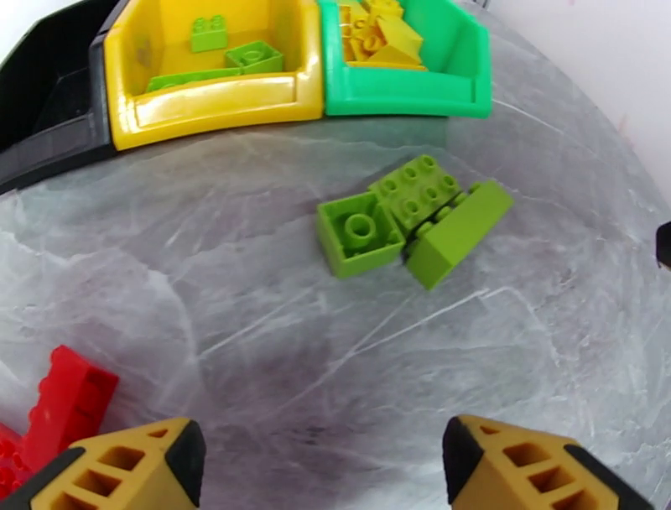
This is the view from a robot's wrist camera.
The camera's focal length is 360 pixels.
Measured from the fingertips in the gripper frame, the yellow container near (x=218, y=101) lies 0.059m left, 0.084m up and 0.132m forward.
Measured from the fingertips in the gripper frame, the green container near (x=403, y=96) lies 0.045m right, 0.085m up and 0.157m forward.
